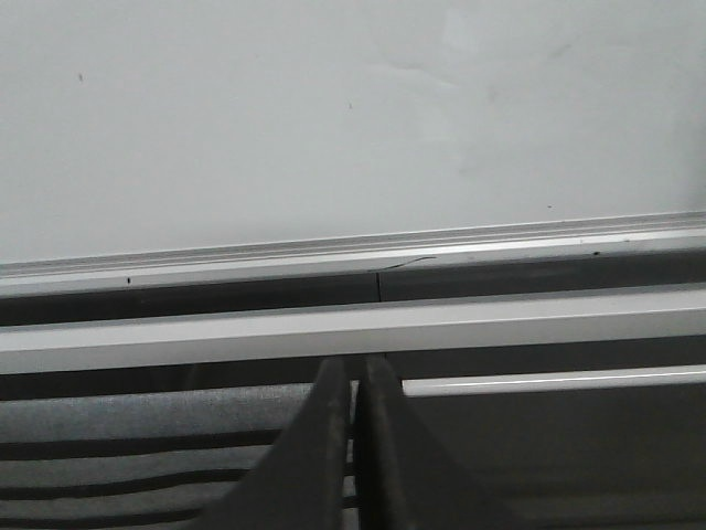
depth of the board at [353, 110]
(Unit: metres)
Answer: 0.219 m, roughly.
The spot at [225, 498] vs the spot at [89, 34]: is the first one nearer the camera?
Answer: Yep.
distance camera the spot at [374, 73]
(Unit: metres)
Answer: 0.209 m or so.
Which of the spot at [173, 495] and the spot at [482, 49] is the camera farther from?
Answer: Looks like the spot at [173, 495].
